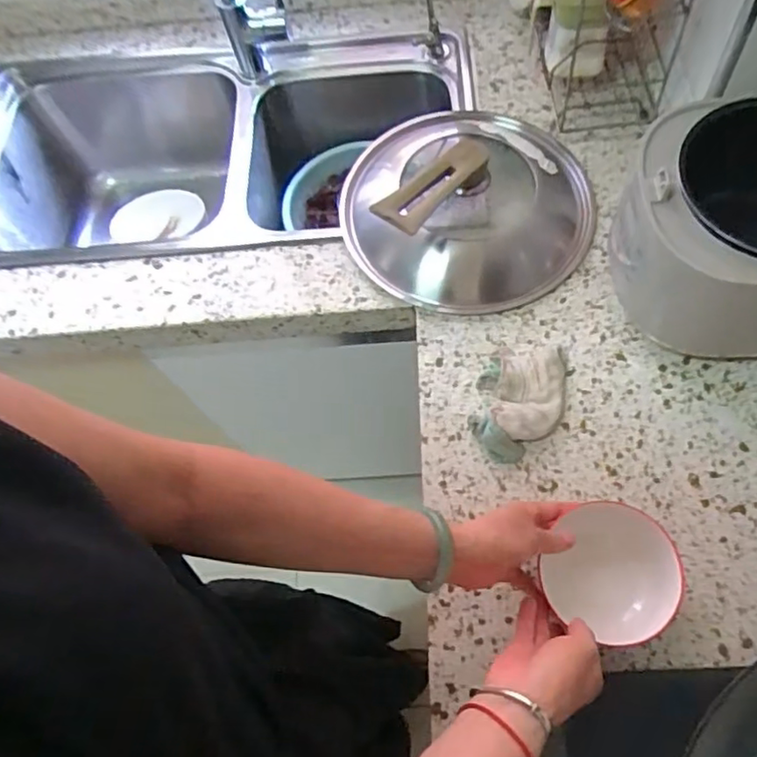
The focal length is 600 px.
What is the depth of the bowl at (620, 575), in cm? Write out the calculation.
Edge pixels: (609, 501), (609, 648)
Actual size ~ 13.6 cm
Size in pixels = 648 - 501 = 147 px
Depth = focal length * actual size / size in pixels = 600 * 13.6 / 147 = 55.5 cm
